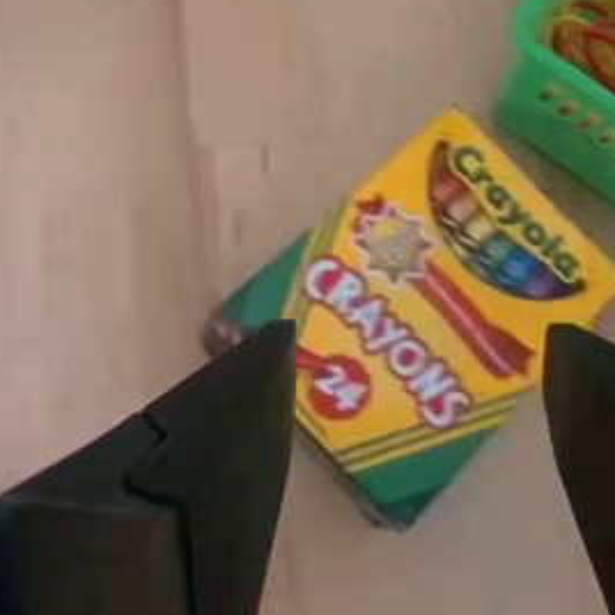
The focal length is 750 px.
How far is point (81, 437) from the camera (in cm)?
19.7
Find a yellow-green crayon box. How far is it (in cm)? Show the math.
Pixel: (439, 313)
Edge pixels: (323, 218), (510, 408)
Apparent size = √((510 − 323)² + (408 − 218)²) = 267 px
Actual size ≈ 7.0 cm
Distance from the camera = focal length × actual size / apparent size = 750 × 7.0 / 267 = 19.7 cm
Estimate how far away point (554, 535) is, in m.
0.213
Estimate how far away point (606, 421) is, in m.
0.085
